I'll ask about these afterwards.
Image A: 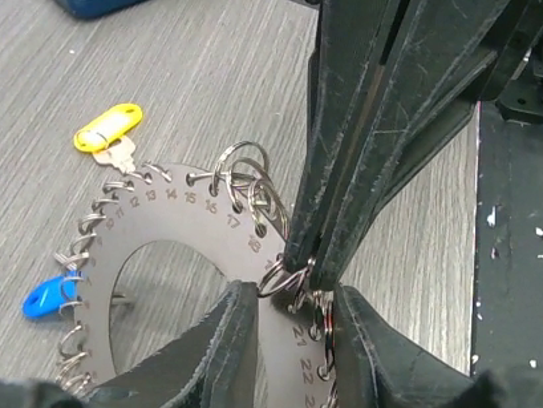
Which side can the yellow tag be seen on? Left.
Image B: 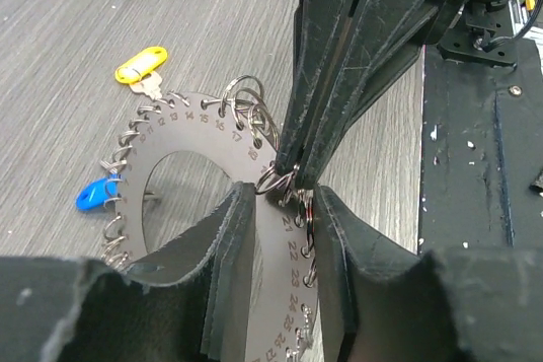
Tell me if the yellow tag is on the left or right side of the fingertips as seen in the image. Left.
